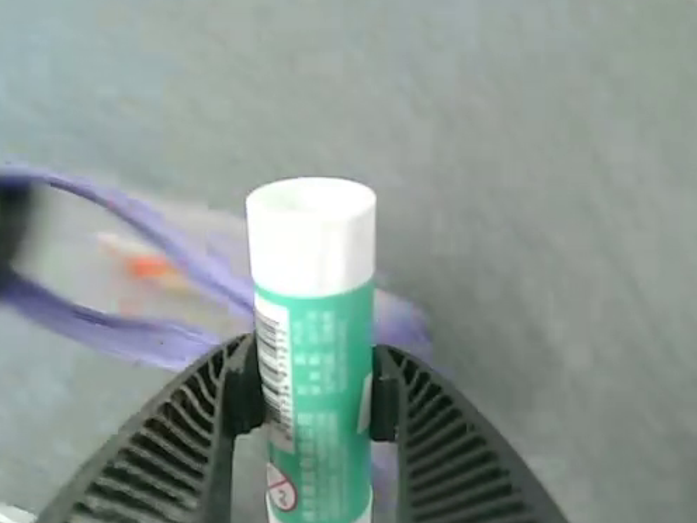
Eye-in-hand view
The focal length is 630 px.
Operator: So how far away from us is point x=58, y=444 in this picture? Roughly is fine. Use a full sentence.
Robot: From the lens, point x=58, y=444 is about 36 cm away.
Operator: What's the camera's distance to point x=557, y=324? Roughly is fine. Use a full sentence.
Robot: Seen from the camera, point x=557, y=324 lies at a depth of 36 cm.
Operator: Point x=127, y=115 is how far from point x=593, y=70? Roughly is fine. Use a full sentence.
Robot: The straight-line distance between point x=593, y=70 and point x=127, y=115 is 32 cm.
